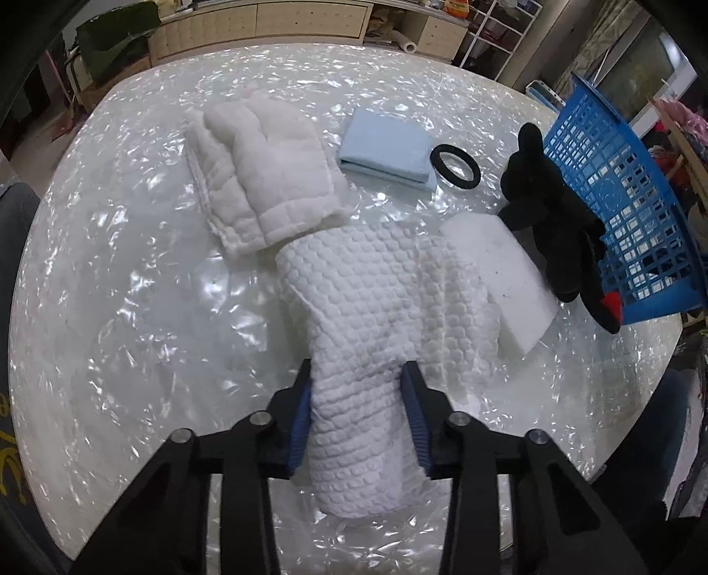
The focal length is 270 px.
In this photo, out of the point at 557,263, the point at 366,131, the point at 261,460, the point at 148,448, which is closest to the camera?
the point at 261,460

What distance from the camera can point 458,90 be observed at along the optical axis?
276 mm

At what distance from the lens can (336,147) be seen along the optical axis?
18.2 cm

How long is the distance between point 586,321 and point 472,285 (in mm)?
166

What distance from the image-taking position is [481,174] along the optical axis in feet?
0.69

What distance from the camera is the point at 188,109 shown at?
0.570 feet

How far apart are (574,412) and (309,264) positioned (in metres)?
0.23

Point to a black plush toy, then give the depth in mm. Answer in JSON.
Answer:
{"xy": [549, 212], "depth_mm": 152}

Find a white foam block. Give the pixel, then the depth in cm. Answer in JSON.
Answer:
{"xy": [500, 274], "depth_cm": 14.8}

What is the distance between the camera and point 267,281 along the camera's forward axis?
5.48 inches

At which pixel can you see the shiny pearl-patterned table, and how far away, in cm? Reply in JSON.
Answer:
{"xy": [132, 288], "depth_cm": 11.9}

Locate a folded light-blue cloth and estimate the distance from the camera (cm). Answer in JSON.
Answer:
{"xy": [385, 150], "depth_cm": 18.0}

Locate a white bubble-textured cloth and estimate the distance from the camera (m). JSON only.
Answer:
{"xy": [376, 319], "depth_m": 0.116}

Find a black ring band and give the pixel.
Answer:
(455, 166)

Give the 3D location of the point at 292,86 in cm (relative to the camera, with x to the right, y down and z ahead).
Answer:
(-6.5, -21.2, 20.6)

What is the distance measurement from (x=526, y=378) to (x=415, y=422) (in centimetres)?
11.4

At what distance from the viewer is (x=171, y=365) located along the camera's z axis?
113 mm

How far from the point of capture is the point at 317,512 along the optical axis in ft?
0.34

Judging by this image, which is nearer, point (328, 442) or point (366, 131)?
point (328, 442)

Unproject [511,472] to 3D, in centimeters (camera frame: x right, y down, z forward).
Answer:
(4.8, 5.5, 6.1)

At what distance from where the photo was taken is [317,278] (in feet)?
0.38

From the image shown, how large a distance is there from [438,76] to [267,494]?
0.46 metres

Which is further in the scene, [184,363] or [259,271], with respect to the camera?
[259,271]
